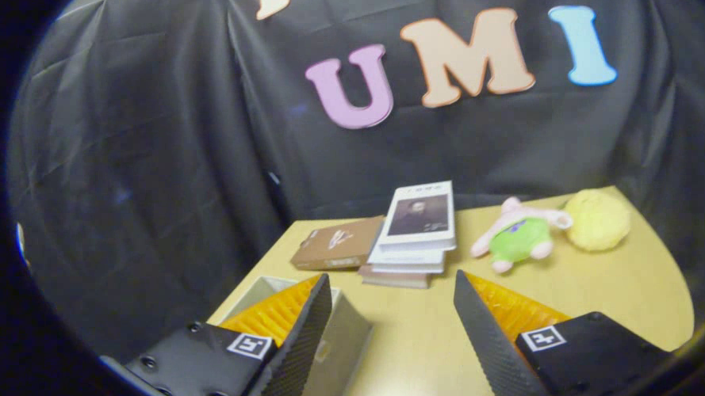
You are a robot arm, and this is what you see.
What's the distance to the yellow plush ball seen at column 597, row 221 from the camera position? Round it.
14 inches
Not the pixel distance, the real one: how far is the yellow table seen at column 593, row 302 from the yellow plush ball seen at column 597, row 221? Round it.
8 inches
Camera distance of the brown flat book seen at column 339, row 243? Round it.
28 inches
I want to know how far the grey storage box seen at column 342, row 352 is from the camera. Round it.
14 inches
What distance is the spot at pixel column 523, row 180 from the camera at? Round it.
29 inches
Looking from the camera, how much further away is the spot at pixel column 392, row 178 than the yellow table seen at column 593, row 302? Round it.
28 inches
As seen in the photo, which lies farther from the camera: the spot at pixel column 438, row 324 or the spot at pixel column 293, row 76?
the spot at pixel column 293, row 76
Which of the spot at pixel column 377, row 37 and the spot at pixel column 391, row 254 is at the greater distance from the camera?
the spot at pixel column 377, row 37
